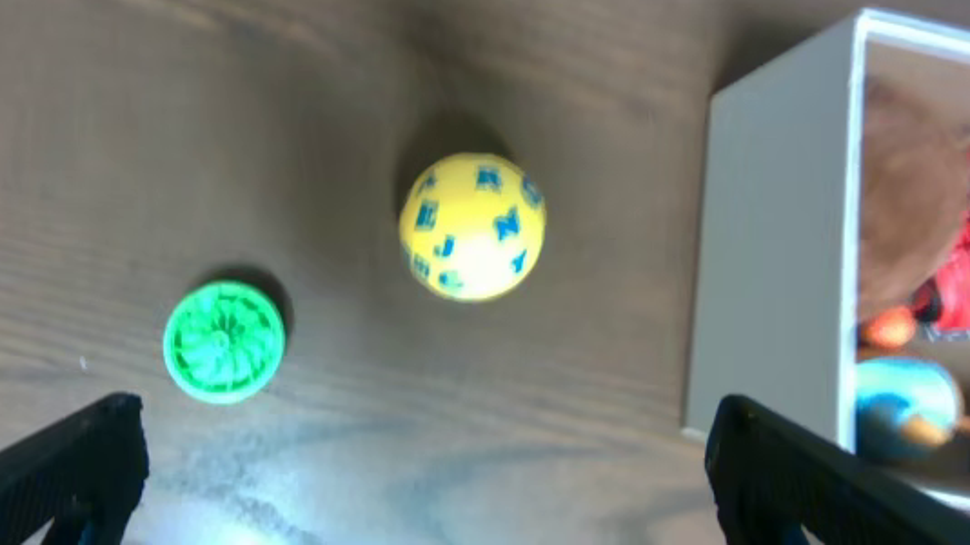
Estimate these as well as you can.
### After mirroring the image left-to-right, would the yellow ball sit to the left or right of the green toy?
left

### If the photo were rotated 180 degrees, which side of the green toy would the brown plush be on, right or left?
left

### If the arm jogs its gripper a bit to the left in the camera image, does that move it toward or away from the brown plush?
away from

